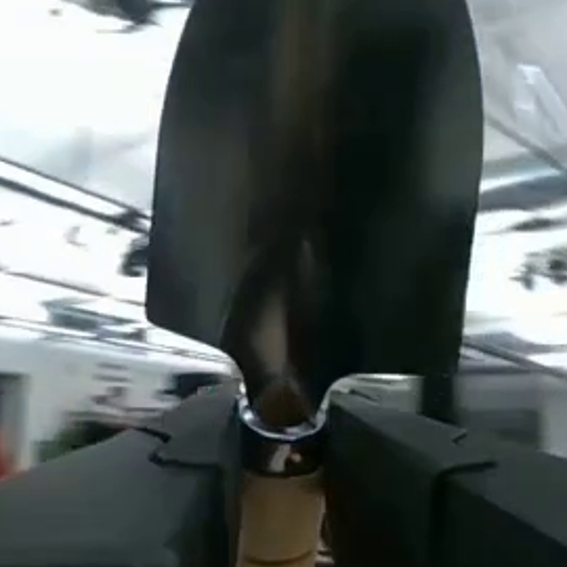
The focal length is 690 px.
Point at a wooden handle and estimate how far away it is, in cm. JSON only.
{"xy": [282, 500], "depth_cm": 10.0}
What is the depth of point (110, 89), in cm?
339.5
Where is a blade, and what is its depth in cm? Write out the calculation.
Location: (320, 177)
Endpoints: (160, 149), (478, 172)
Apparent size = √((478 − 160)² + (172 − 149)²) = 319 px
True size ≈ 4.8 cm
Distance from the camera = focal length × true size / apparent size = 690 × 4.8 / 319 = 10.4 cm
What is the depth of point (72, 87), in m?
3.384
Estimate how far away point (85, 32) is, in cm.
306.9
